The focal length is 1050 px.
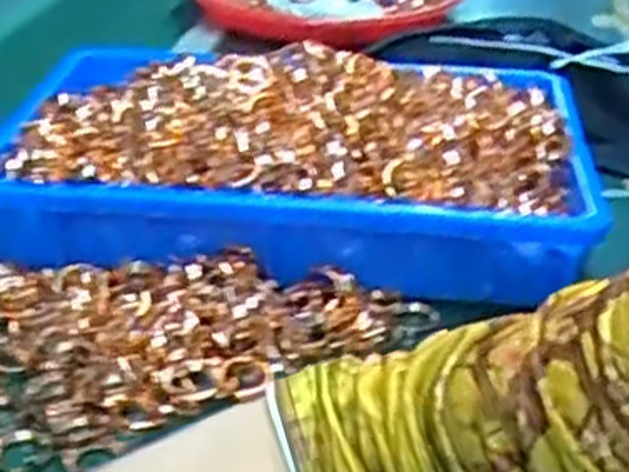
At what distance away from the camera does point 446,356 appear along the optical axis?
0.340m

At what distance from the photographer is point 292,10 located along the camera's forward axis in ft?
3.386

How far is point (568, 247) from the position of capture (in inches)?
22.67

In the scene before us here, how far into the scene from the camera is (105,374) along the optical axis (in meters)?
0.516

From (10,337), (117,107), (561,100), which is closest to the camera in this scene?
(10,337)

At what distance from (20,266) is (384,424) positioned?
1.059 feet

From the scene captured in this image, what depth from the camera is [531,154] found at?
64.1cm

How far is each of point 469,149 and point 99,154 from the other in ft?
0.708

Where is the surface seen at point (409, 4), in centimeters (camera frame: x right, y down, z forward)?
(9.5, -23.3, 106.1)

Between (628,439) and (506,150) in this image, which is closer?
(628,439)

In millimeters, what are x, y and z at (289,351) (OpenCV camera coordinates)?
(-13, 59, 541)

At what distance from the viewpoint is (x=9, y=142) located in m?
0.634

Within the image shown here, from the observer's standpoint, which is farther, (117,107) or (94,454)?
(117,107)

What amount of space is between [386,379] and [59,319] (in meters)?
0.255

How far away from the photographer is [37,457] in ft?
1.545

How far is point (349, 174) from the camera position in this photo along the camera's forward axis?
59.2 centimetres

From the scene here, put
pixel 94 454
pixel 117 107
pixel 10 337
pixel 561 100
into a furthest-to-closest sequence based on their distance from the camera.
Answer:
1. pixel 561 100
2. pixel 117 107
3. pixel 10 337
4. pixel 94 454

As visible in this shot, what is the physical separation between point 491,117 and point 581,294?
346 mm

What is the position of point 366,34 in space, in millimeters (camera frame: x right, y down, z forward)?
(49, -192, 1006)

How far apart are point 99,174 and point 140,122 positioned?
0.043 meters

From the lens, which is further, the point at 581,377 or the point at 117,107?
the point at 117,107

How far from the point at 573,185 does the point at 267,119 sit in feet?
0.641

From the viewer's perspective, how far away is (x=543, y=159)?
0.644 metres
